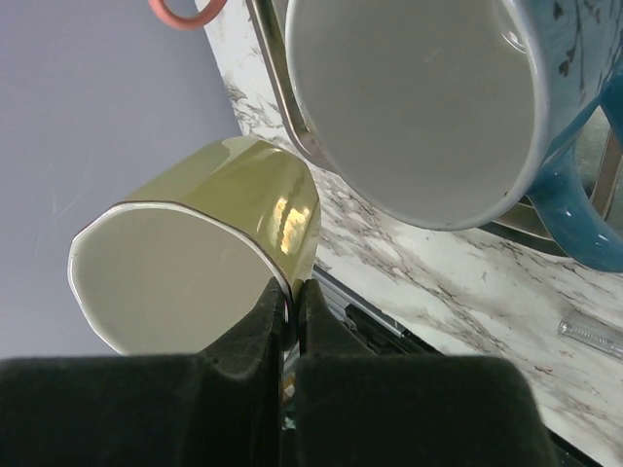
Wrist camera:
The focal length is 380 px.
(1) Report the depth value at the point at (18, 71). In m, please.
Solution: 0.337 meters
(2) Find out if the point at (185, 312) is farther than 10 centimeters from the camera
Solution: yep
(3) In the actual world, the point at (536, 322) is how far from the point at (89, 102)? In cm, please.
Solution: 44.3 centimeters
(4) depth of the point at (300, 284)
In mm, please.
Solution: 133 millimeters
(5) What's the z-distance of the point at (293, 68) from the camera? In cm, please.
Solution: 12.1 centimeters
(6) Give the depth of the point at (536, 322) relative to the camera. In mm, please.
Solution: 258 millimeters
